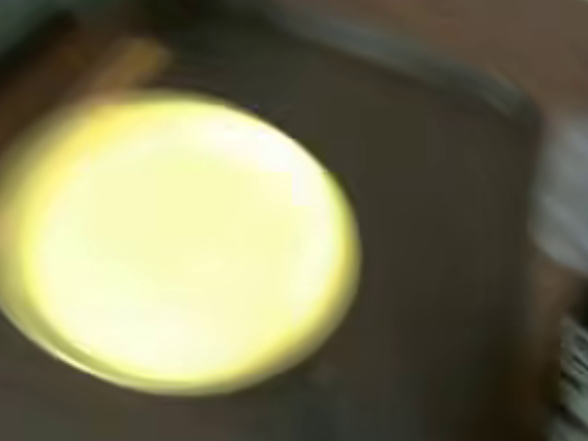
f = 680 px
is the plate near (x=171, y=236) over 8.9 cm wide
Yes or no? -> Yes
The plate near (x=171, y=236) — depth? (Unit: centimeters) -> About 38.0 cm
